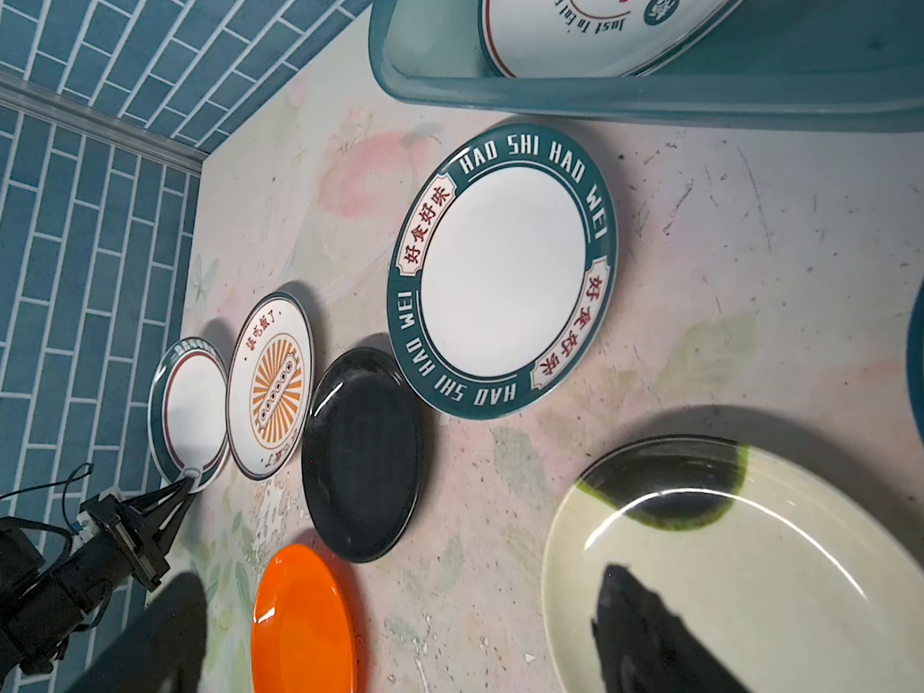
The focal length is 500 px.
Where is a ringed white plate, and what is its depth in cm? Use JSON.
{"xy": [273, 360], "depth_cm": 54.3}
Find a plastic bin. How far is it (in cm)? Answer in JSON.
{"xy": [915, 21], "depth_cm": 20.3}
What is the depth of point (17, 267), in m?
0.715
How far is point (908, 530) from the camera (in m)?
0.182
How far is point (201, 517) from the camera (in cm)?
62.5
